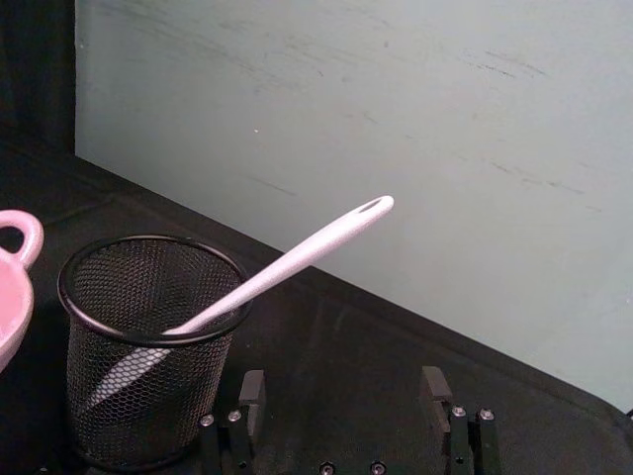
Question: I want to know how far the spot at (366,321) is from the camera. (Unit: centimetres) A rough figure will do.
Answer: It's 39 centimetres away.

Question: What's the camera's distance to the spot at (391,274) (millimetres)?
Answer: About 757 millimetres from the camera.

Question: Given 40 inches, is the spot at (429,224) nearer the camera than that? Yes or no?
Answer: Yes.

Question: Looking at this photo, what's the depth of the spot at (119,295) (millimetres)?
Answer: Close to 226 millimetres.

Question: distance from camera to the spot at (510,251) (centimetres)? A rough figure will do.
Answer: It's roughly 67 centimetres from the lens.

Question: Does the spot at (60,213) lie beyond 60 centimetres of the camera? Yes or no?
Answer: No.

